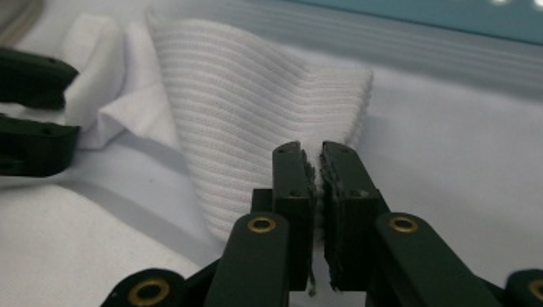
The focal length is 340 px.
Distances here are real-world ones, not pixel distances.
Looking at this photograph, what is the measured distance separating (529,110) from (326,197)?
9.4cm

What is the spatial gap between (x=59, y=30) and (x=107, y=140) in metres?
0.11

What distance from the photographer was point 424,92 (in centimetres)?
13.6

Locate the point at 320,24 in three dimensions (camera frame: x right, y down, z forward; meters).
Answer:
(0.024, -0.064, 0.169)

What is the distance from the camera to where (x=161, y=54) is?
11.3cm

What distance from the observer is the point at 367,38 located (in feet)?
0.52

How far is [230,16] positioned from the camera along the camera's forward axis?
186mm

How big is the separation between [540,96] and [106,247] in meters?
0.17

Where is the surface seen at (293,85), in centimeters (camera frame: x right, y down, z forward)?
(0.8, -2.3, 11.5)

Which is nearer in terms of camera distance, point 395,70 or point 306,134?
point 306,134

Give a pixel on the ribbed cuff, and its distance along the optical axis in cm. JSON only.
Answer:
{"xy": [241, 106], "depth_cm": 10.0}

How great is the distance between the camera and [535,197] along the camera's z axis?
10.6 centimetres

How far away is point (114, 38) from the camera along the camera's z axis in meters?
0.17

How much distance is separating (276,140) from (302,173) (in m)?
0.03

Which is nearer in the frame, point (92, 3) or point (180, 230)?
point (180, 230)

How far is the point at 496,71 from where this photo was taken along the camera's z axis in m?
0.13

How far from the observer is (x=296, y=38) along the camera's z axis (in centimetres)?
16.7
